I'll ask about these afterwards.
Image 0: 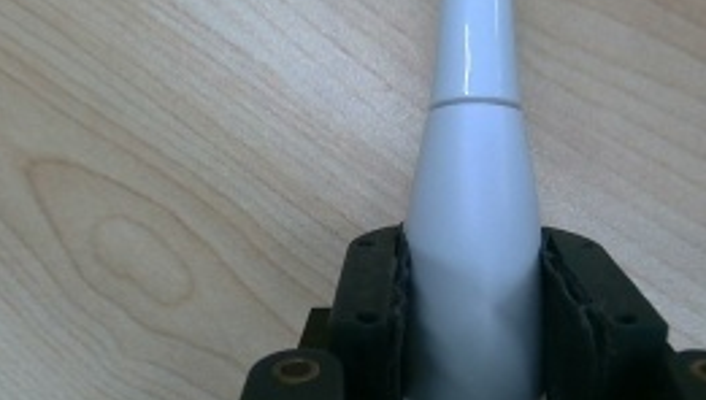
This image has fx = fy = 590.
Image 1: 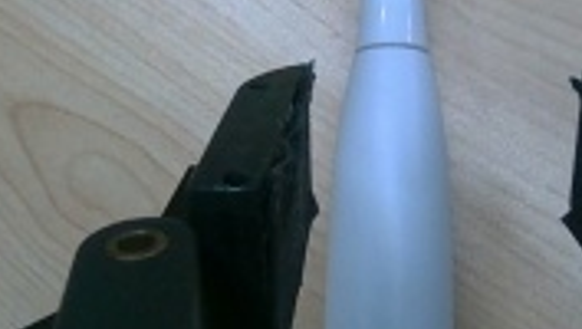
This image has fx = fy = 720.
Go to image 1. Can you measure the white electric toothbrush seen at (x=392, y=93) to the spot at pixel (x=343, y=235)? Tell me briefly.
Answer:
About 0.030 m.
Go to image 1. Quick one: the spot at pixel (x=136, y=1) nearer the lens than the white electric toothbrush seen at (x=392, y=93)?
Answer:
No
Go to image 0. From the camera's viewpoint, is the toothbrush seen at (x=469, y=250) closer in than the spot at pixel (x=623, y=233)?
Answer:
Yes
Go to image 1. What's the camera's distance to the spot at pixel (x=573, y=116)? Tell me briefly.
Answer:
I'd say 0.151 m.
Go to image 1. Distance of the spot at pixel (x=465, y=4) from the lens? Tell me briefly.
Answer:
0.159 m or so.
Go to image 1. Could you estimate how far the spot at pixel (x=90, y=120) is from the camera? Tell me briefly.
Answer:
The depth is 0.172 m.
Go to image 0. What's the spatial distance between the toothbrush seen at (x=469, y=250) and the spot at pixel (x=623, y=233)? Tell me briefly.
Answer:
Just about 0.043 m.
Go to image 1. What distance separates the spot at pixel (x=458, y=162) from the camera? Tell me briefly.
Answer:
Estimated at 0.155 m.
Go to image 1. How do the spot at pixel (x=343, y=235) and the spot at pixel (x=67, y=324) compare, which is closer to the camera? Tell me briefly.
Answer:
Should be the spot at pixel (x=67, y=324).
